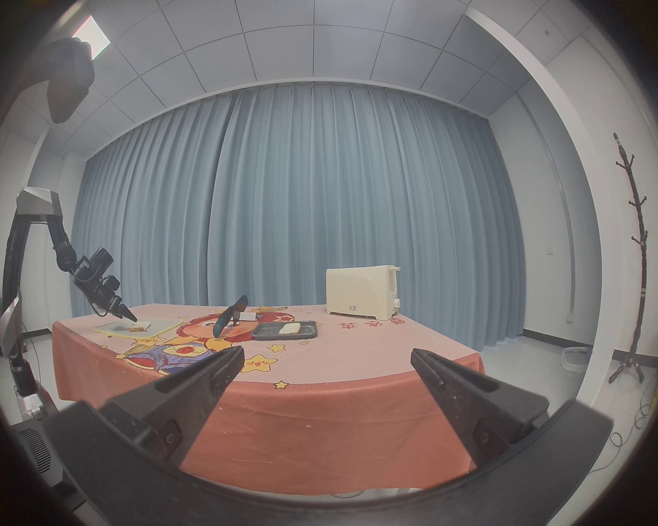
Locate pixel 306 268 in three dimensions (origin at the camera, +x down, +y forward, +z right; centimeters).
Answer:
(4.4, 127.6, -16.1)

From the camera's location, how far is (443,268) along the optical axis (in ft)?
4.446

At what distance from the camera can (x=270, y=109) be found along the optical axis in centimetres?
131.6

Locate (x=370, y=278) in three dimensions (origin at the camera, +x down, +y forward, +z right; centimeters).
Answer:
(4.8, 52.2, 12.4)

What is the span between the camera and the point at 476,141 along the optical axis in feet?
4.663

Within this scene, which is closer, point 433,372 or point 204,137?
point 433,372

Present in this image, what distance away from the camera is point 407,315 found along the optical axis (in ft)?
4.340

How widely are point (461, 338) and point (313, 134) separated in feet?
7.336

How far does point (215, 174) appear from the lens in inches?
49.85

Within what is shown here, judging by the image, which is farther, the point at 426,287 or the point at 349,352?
the point at 426,287

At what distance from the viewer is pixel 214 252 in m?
1.216

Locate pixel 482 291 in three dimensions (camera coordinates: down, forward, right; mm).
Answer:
(273, 1376, 1461)

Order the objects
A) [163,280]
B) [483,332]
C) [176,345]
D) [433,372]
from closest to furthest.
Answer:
[433,372] → [176,345] → [163,280] → [483,332]

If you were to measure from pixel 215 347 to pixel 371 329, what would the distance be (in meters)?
0.364

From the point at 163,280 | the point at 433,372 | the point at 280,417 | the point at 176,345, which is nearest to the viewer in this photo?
the point at 433,372

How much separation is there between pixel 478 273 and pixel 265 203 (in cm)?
195.5

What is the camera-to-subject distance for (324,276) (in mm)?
1285

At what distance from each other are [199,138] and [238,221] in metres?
1.029

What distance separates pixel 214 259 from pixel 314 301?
0.822 meters

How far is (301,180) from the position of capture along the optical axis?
1313 millimetres

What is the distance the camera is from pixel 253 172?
1.288 meters

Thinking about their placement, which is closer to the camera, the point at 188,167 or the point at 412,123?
the point at 188,167

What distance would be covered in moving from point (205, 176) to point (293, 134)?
0.842 meters
